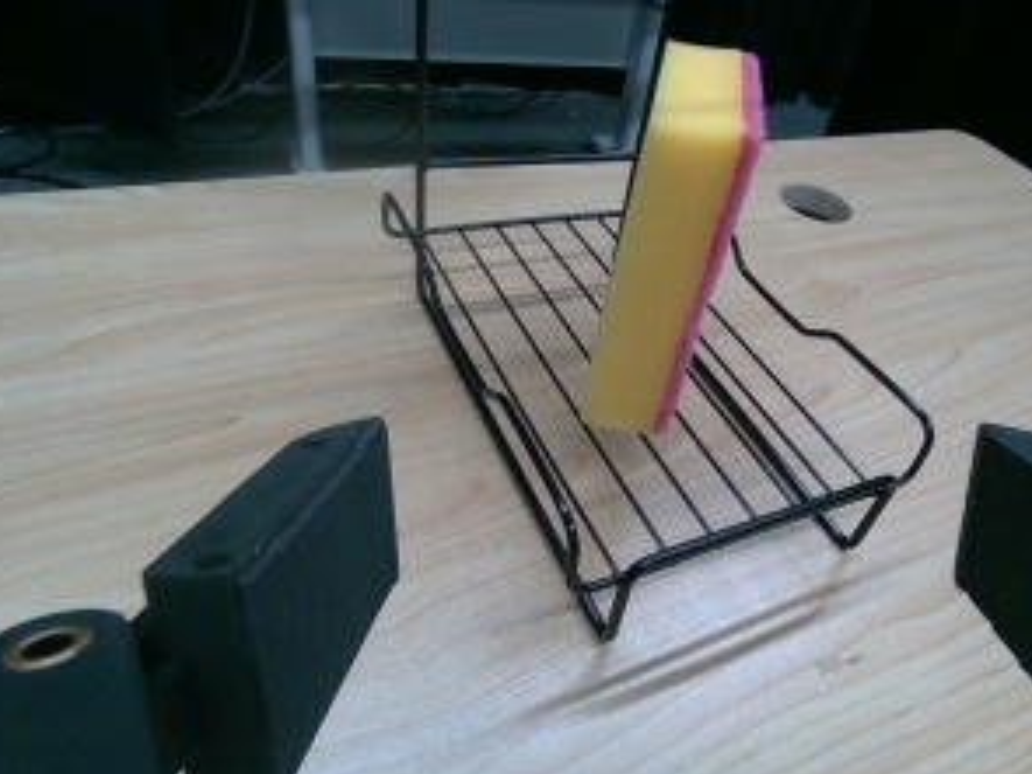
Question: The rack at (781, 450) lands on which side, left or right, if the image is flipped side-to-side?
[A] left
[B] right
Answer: A

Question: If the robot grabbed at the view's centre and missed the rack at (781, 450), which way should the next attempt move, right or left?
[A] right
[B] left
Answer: A

